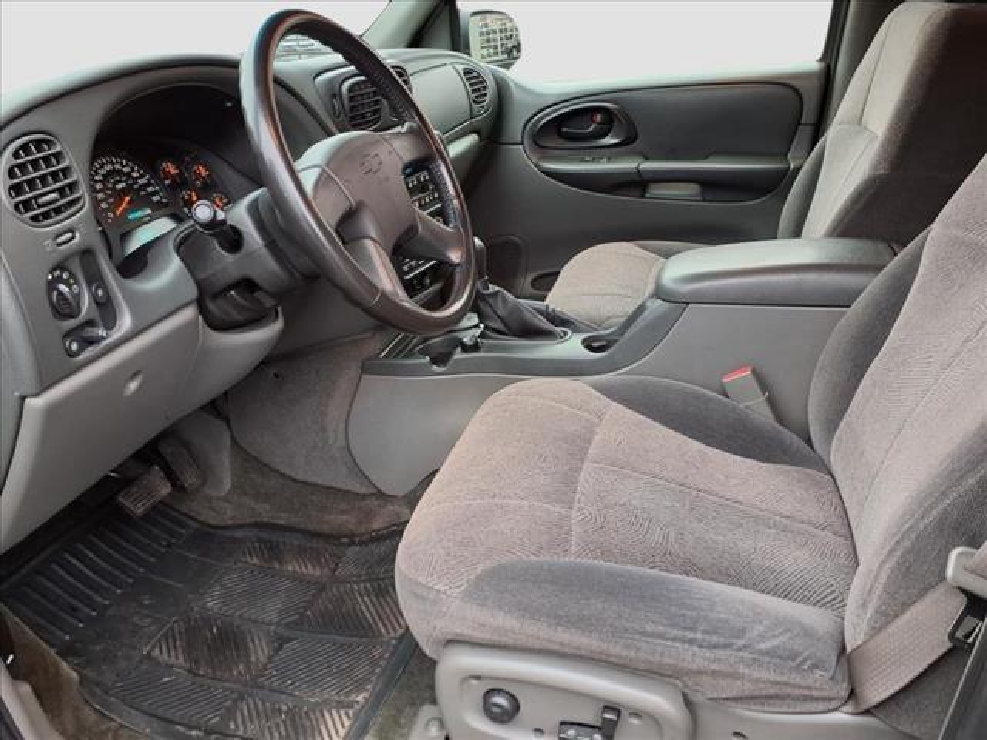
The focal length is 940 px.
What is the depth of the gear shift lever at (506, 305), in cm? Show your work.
Edge pixels: (474, 238), (565, 334)
Physical size ≈ 23.8 cm
Apparent size = √((565 − 474)² + (334 − 238)²) = 132 px
Depth = focal length × physical size ÷ apparent size = 940 × 23.8 ÷ 132 = 169.5 cm
